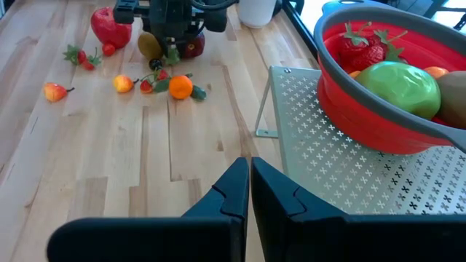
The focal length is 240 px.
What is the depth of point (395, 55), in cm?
26.3
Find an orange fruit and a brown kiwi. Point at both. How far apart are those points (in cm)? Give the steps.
Orange fruit: at (180, 84), depth ≈ 42.5 cm
Brown kiwi: at (149, 47), depth ≈ 47.8 cm
Gap in the image plane ≈ 11.3 cm
Depth gap = 47.8 - 42.5 = 5.3 cm
Total distance = sqrt(gap in the image plane^2 + depth gap^2) = sqrt(11.3^2 + 5.3^2) = 12.5 cm
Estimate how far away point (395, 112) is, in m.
0.17
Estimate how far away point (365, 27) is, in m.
0.28
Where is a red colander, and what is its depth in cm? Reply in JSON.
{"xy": [377, 124], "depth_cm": 19.8}
